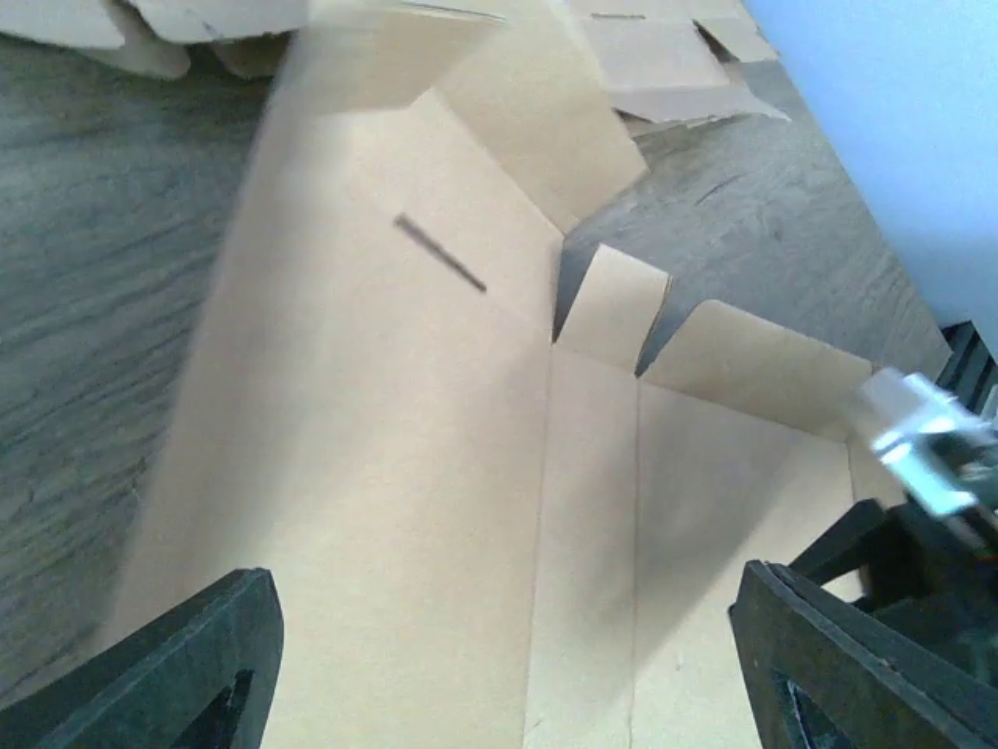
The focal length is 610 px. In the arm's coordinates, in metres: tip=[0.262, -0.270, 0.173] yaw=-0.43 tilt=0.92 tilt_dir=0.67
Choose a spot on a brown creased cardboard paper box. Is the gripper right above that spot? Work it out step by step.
Brown creased cardboard paper box: at (504, 529)
Where the gripper would land: (304, 605)
Gap right in the picture ≈ 0.090 m
Gap up in the picture ≈ 0.031 m
Picture right, in the arm's axes = (cos(yaw), sin(yaw)) = (cos(-0.43), sin(-0.43)) = (0.909, -0.417)
Picture up, in the arm's axes = (-sin(yaw), cos(yaw)) = (0.417, 0.909)
Move = gap right · picture right + gap up · picture up = 0.090 · (0.909, -0.417) + 0.031 · (0.417, 0.909) = (0.095, -0.009) m
Goal = tip + move = (0.262, -0.270) + (0.095, -0.009) = (0.357, -0.279) m
Length of the move = √(0.095² + (-0.009)²) = 0.095 m
Lined up (within 0.02 m)? 0.095 ≥ 0.02, so no
